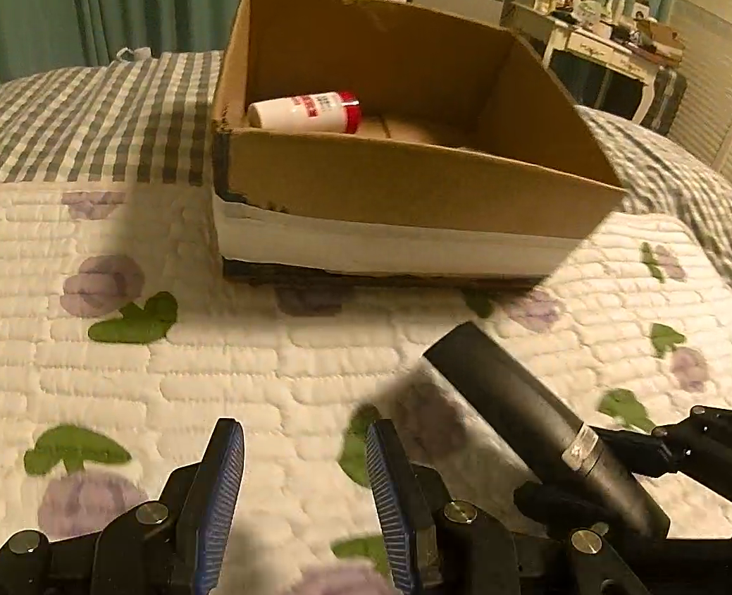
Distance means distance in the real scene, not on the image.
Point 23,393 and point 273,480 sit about 13.4 centimeters from each other.
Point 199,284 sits 22.6 centimeters from the camera.
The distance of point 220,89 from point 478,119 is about 27.6 centimeters.
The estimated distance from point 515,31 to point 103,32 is 197.3 centimeters.
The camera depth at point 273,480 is 17.6 centimeters.
